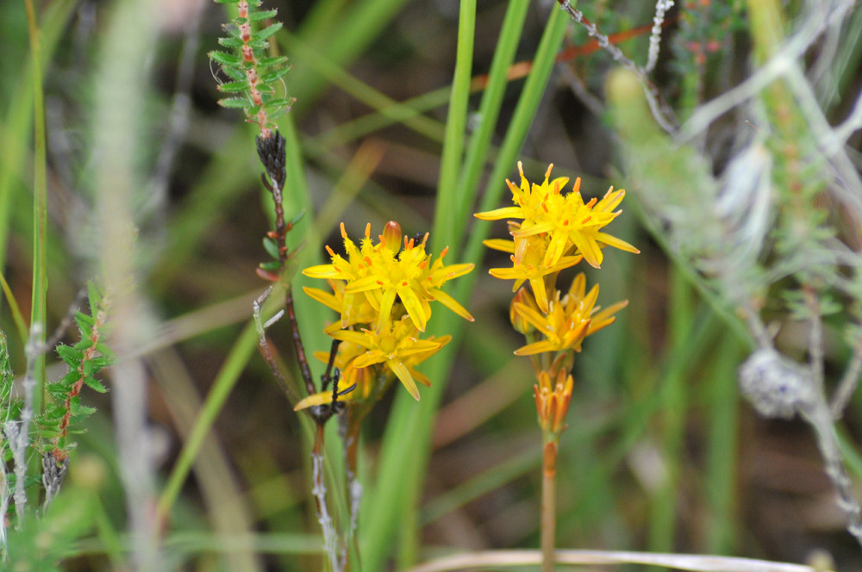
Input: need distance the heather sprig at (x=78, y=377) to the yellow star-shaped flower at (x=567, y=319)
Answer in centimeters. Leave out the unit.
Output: 5.9
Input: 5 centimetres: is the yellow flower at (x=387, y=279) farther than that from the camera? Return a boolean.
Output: true
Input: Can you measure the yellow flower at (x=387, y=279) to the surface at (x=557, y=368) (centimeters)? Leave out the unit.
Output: 2.6
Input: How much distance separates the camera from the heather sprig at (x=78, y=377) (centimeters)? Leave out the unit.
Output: 9.9
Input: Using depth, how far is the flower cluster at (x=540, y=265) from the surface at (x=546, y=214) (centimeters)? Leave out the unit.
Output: 0.7
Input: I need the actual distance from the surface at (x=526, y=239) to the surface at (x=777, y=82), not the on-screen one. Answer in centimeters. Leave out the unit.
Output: 3.9
